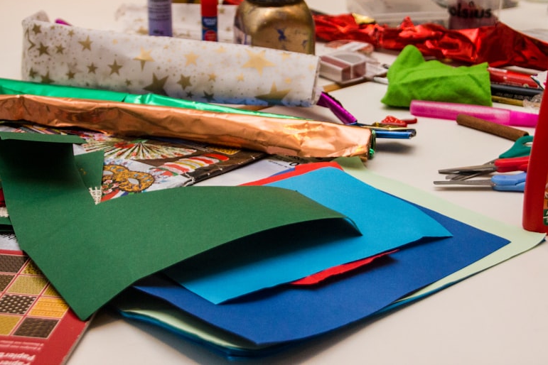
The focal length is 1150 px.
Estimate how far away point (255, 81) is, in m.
1.104
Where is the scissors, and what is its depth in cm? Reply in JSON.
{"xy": [502, 182], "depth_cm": 96.5}
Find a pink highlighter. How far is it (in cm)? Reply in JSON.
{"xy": [473, 110], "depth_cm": 111.5}
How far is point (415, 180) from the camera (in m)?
0.990
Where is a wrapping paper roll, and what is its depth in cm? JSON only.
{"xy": [167, 64], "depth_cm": 111.4}
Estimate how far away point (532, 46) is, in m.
1.252
